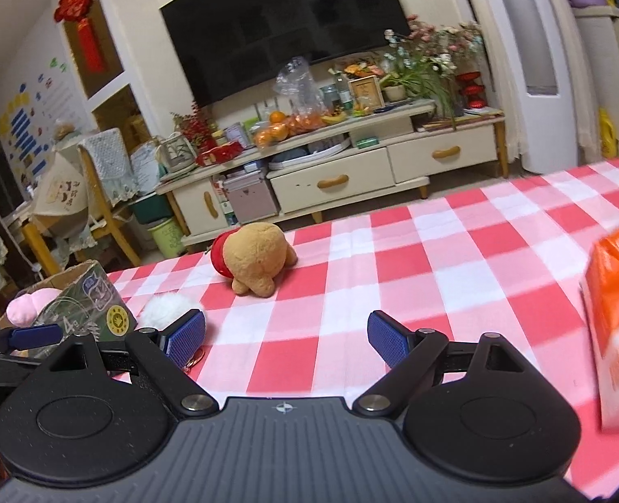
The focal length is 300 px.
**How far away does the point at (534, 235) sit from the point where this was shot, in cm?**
28.4 centimeters

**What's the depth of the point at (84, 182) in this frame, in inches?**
44.8 inches

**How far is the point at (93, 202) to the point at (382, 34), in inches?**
64.2 inches

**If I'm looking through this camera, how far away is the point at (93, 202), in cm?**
120.5 centimeters

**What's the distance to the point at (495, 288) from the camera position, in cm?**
25.0 centimeters

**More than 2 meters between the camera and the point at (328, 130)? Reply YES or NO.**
NO

